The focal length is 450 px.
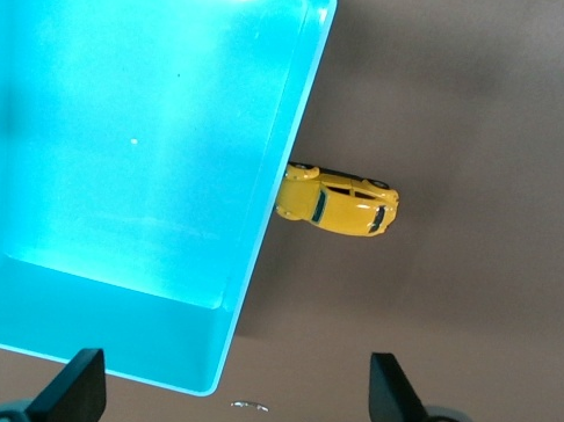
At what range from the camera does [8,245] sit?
421mm

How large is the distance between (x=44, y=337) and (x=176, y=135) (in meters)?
0.20

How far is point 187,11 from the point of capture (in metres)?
0.33

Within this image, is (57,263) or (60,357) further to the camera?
(57,263)

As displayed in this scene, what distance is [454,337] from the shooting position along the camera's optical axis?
0.47 m

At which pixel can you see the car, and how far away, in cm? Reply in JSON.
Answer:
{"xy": [338, 201], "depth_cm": 36.6}

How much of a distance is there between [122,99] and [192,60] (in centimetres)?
6.7

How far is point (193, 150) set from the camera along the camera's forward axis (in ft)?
1.25

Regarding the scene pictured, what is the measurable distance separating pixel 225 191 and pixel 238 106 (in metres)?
0.08

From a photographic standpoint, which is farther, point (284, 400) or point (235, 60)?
point (284, 400)

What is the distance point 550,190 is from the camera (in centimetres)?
39.4

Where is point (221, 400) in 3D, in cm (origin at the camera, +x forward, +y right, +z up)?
(50.9, -7.0, -21.6)

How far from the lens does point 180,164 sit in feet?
1.27

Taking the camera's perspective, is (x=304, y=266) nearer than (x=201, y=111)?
No

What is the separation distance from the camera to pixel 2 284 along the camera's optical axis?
1.307 feet

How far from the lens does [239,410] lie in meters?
0.52

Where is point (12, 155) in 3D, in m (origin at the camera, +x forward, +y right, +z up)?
(0.384, -0.237, 0.048)

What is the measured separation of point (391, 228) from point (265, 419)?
27.7cm

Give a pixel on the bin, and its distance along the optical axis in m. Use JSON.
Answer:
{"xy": [153, 133], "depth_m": 0.376}
